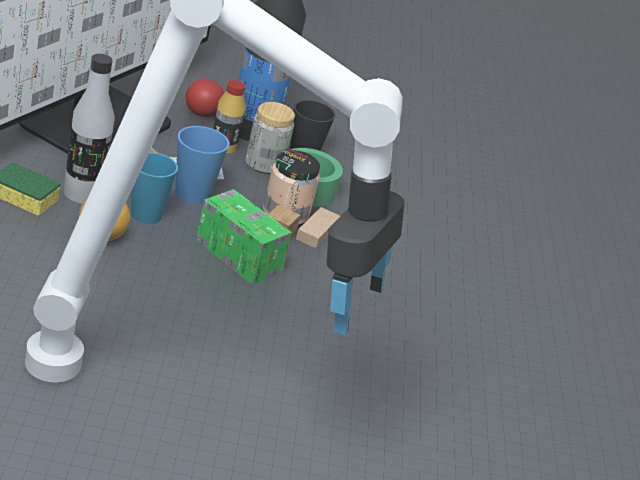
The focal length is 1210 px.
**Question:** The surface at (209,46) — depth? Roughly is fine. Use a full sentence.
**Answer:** The surface at (209,46) is at a depth of 2.4 m.

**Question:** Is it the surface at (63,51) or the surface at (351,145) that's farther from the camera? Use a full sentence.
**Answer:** Of the pair the surface at (63,51) and the surface at (351,145), the one farther out is the surface at (351,145).

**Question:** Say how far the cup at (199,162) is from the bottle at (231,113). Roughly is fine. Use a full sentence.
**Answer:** The estimated distance from the bottle at (231,113) to the cup at (199,162) is 0.2 m.

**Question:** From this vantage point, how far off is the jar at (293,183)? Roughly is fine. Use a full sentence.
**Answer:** Judging by eye, the jar at (293,183) is 1.9 m from the camera.

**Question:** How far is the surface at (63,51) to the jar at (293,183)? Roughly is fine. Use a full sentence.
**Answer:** The actual distance between the surface at (63,51) and the jar at (293,183) is close to 0.4 m.

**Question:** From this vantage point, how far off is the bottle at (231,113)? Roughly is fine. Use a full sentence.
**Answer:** From where the picture was taken, the bottle at (231,113) is about 2.0 m away.

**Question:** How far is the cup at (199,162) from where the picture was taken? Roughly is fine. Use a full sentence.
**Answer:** Measured from the camera, the cup at (199,162) is 1.8 m away.

